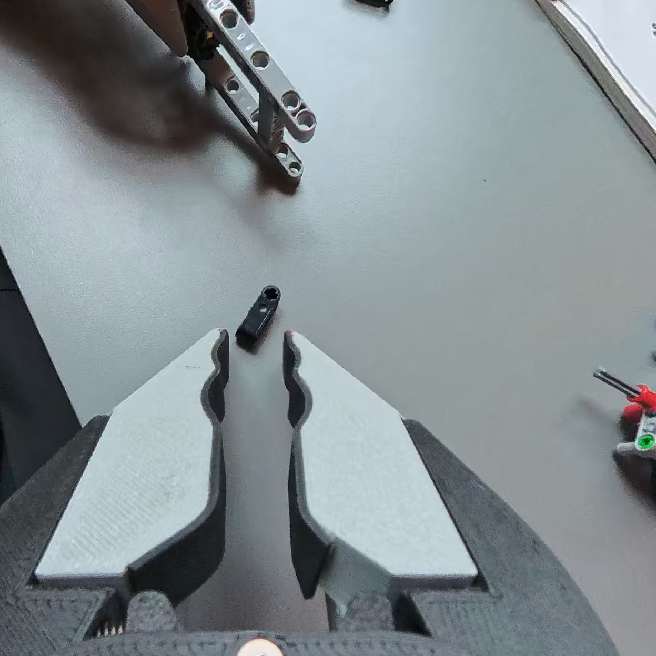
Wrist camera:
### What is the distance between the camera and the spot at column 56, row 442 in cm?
~21 centimeters

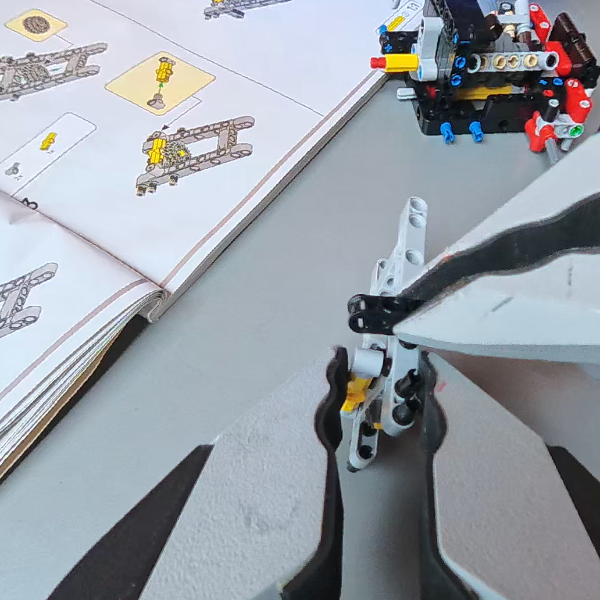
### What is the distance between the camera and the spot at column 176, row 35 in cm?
~30 centimeters

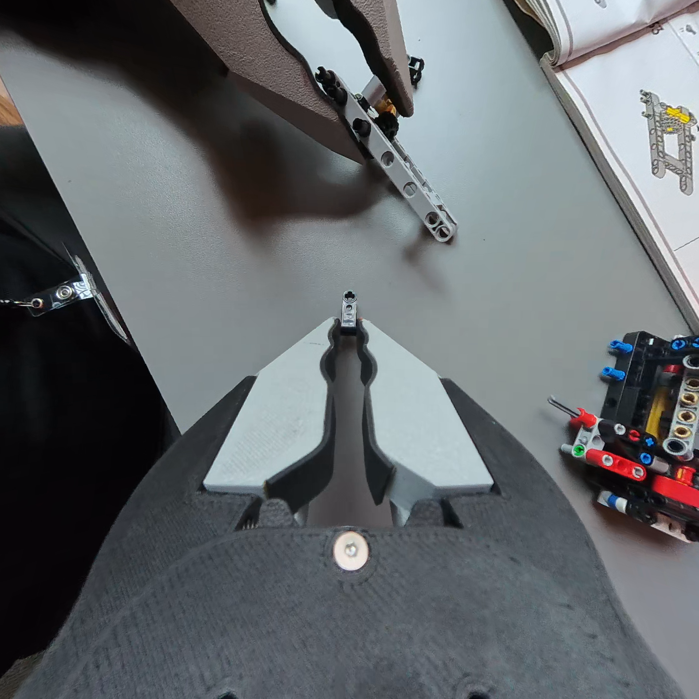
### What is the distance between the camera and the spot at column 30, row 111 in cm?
~16 centimeters

